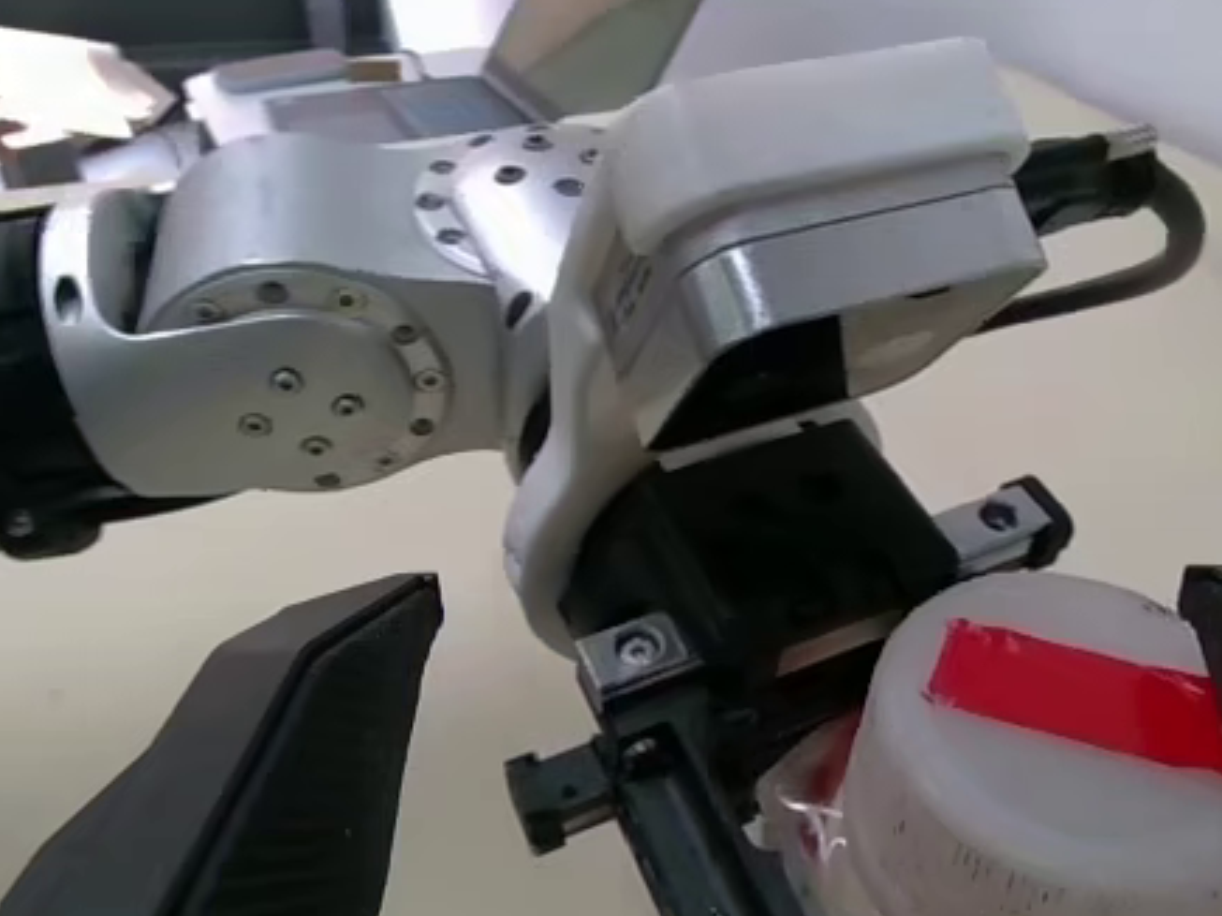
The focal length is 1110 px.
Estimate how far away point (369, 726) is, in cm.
8.4
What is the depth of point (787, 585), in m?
0.148
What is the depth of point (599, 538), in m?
0.172
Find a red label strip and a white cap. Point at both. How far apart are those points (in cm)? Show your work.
Red label strip: pixel (1012, 678), depth ≈ 10.9 cm
White cap: pixel (1068, 875), depth ≈ 9.7 cm
Difference across the image ≈ 1.6 cm
Depth difference = 10.9 - 9.7 = 1.2 cm
Distance = √(difference across the image² + depth difference²) = √(1.6² + 1.2²) = 2.0 cm
